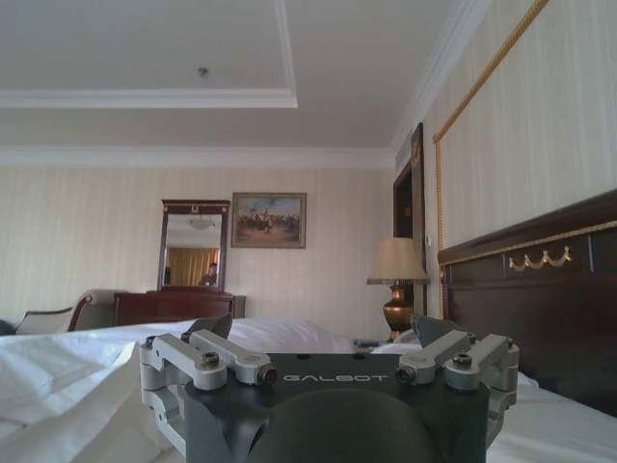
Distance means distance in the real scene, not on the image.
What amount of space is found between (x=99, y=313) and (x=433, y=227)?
9.511 ft

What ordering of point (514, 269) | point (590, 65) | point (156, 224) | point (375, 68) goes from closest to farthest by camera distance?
1. point (590, 65)
2. point (514, 269)
3. point (375, 68)
4. point (156, 224)

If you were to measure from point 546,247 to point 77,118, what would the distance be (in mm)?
3710

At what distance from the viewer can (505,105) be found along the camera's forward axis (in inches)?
59.30

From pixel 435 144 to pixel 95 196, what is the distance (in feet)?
11.339

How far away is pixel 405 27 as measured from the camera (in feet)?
7.117

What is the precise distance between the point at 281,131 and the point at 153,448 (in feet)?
10.382

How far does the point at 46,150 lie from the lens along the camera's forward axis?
4.098 m

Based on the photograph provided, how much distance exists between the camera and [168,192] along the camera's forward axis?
13.084 ft

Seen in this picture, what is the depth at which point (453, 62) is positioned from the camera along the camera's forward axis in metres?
2.143

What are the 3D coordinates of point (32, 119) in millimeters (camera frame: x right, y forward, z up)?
(-2456, 3377, 1042)

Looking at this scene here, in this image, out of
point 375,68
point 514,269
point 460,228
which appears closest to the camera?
point 514,269

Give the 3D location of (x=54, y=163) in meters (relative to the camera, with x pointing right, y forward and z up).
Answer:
(-2.721, 4.075, 0.773)

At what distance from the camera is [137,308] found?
339.1 centimetres

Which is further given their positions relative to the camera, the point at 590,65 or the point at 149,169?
the point at 149,169

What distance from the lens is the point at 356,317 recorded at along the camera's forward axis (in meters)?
3.703

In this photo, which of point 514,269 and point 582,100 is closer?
point 582,100

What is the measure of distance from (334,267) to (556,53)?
2.812 metres

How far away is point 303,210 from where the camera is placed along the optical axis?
389.5 centimetres

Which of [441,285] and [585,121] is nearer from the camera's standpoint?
[585,121]

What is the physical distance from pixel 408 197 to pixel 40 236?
3.830 meters

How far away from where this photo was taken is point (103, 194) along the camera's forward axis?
4008 millimetres

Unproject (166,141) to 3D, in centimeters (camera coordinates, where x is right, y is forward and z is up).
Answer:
(-140.8, 384.0, 95.0)
